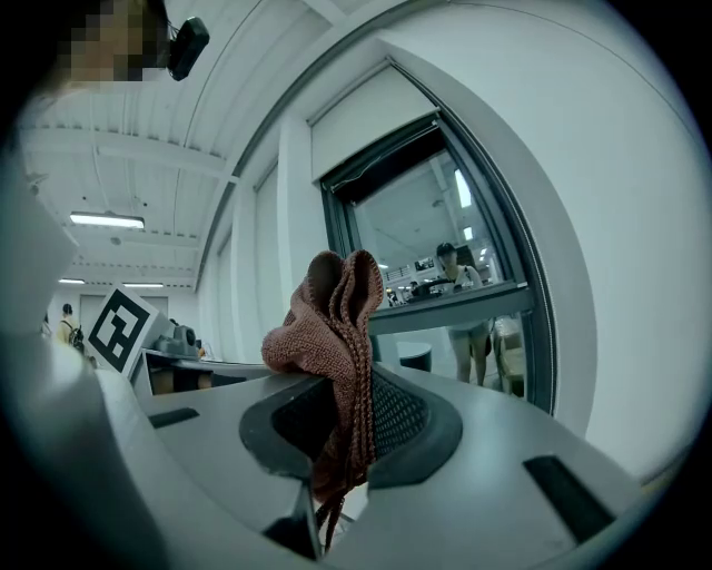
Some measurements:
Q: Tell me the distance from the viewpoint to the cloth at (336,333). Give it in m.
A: 0.095
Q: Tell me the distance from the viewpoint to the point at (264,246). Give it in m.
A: 1.230
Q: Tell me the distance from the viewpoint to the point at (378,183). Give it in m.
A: 0.939
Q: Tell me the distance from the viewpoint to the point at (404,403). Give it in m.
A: 0.064
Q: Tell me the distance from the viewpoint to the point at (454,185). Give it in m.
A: 2.292
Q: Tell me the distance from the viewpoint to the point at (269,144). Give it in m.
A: 1.095
